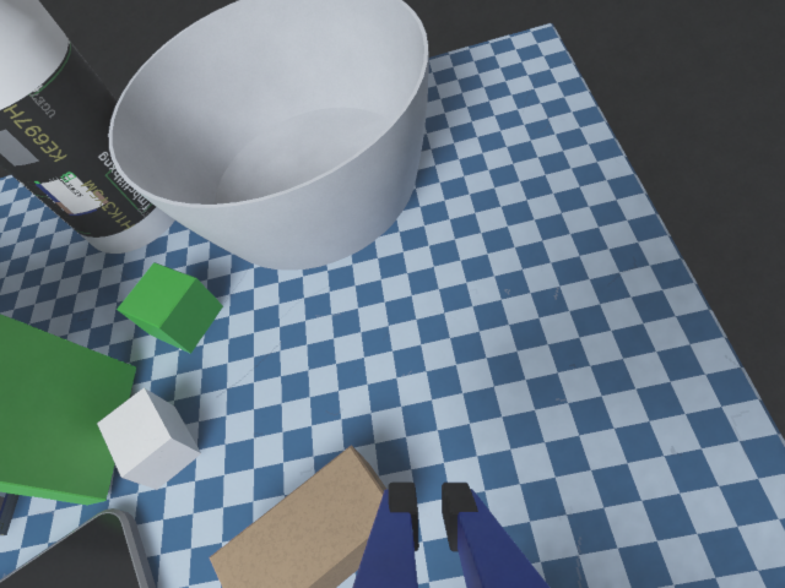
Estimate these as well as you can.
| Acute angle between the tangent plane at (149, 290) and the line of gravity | 90° |
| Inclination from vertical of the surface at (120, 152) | 7° |
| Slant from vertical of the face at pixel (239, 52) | 13° |
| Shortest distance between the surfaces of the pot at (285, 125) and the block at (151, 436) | 68mm |
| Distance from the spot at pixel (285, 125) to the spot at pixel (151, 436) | 194mm |
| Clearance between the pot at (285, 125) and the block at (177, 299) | 18mm |
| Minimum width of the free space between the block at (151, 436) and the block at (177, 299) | 25mm |
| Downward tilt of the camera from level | 56° |
